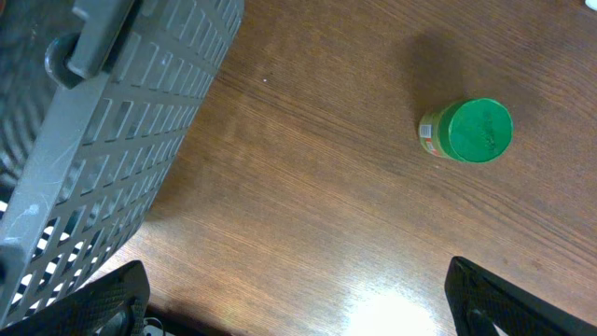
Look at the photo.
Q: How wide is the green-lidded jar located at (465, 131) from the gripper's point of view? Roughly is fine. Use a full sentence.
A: To fit around the green-lidded jar located at (465, 131), the fingers should spread 6cm.
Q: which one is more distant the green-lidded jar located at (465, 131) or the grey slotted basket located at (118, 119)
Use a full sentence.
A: Between the green-lidded jar located at (465, 131) and the grey slotted basket located at (118, 119), the more distant from the lens is the green-lidded jar.
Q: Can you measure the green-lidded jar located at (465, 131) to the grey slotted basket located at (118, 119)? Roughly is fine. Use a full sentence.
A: The actual distance between the green-lidded jar located at (465, 131) and the grey slotted basket located at (118, 119) is close to 30cm.
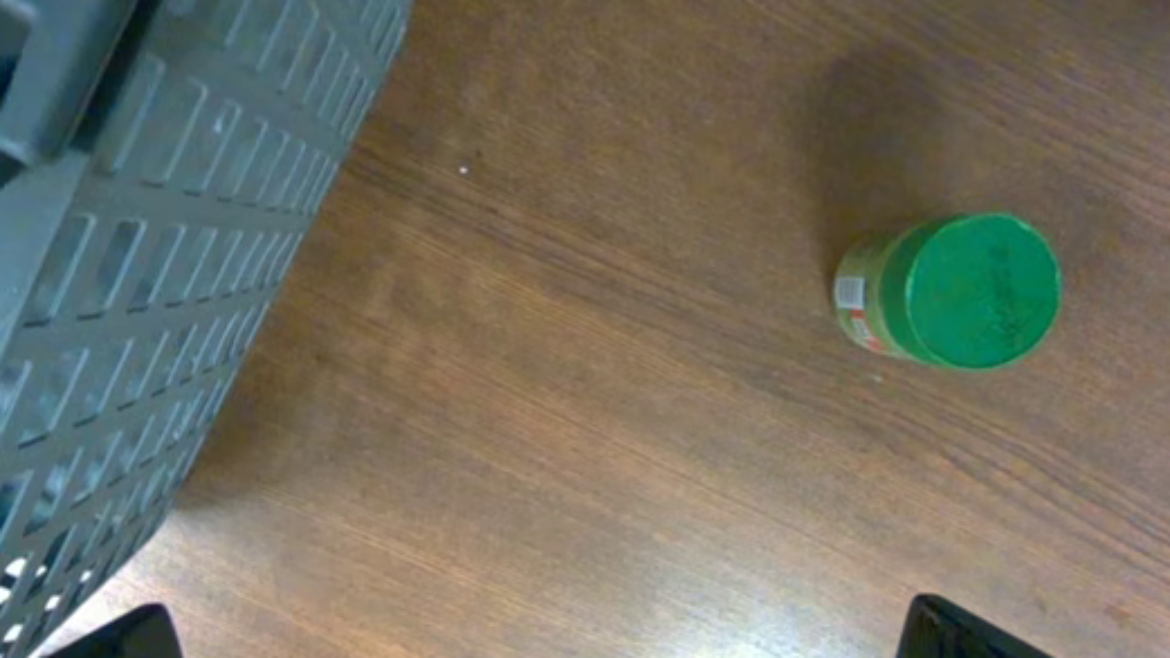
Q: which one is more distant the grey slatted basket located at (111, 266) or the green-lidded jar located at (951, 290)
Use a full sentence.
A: Between the grey slatted basket located at (111, 266) and the green-lidded jar located at (951, 290), the more distant from the lens is the green-lidded jar.
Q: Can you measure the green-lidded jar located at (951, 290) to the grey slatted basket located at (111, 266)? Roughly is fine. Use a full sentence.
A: The actual distance between the green-lidded jar located at (951, 290) and the grey slatted basket located at (111, 266) is close to 30cm.
